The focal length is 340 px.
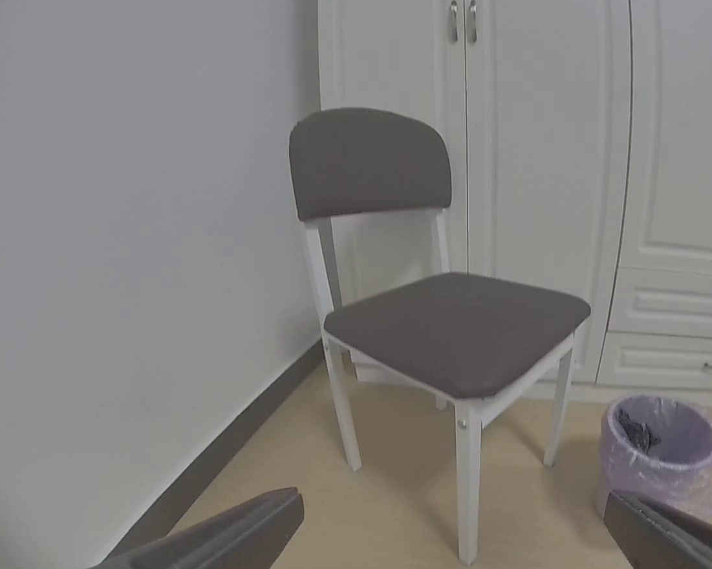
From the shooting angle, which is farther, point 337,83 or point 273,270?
point 273,270

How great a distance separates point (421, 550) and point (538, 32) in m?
1.173

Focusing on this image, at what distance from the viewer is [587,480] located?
567mm

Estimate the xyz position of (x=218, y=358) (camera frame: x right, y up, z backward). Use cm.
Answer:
(-37.9, -19.0, -90.4)

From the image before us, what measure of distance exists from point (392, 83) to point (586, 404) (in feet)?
3.545

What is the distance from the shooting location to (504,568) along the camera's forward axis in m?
0.444

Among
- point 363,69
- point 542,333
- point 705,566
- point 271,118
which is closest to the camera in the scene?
point 705,566

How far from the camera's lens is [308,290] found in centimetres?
127.0

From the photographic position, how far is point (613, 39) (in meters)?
0.540

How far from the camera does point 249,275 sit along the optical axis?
1.011 metres

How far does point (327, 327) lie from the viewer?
61.3 cm

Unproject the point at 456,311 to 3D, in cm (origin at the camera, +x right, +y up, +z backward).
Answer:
(16.7, -4.4, -54.5)

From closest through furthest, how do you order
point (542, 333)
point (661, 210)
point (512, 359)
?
point (512, 359), point (542, 333), point (661, 210)

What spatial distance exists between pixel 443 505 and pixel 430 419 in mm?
307

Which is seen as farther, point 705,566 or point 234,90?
point 234,90

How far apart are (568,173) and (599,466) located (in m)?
0.739

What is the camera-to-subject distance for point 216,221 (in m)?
0.897

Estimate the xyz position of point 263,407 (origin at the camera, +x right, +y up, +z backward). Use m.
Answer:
(-0.304, -0.375, -1.029)

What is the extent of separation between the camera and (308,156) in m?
0.578

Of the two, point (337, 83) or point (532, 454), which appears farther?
point (337, 83)

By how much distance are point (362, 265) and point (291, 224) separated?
334 millimetres

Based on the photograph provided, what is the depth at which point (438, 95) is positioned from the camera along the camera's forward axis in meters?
0.769

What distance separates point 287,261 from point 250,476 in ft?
2.201
